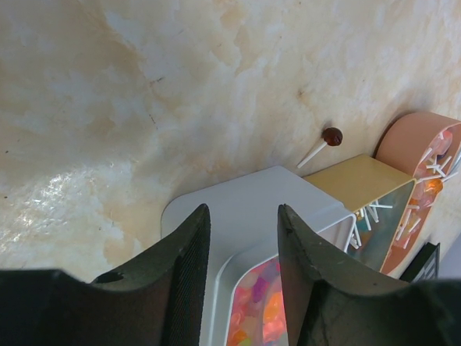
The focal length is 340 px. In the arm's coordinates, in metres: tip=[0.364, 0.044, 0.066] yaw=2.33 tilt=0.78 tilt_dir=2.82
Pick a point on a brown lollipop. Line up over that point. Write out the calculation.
Brown lollipop: at (331, 134)
Where the gripper would land: (182, 169)
Error right in the picture ≈ 0.121 m
Error up in the picture ≈ -0.012 m (as if seen from straight overhead; perspective puts the point's pixel above the landing spot)
Picture right, in the arm's axes = (cos(yaw), sin(yaw)) = (cos(2.33), sin(2.33)) = (-0.688, 0.725)
Picture up, in the arm's axes = (-sin(yaw), cos(yaw)) = (-0.725, -0.688)
Move = error right * picture right + error up * picture up = 0.121 * (-0.688, 0.725) + (-0.012) * (-0.725, -0.688) = (-0.075, 0.096) m
New position = tip + move = (0.364, 0.044) + (-0.075, 0.096) = (0.289, 0.140) m
Distance to move = sqrt((-0.075)^2 + 0.096^2) = 0.122 m
Lined up already (within 0.02 m)? 0.122 >= 0.02, so no
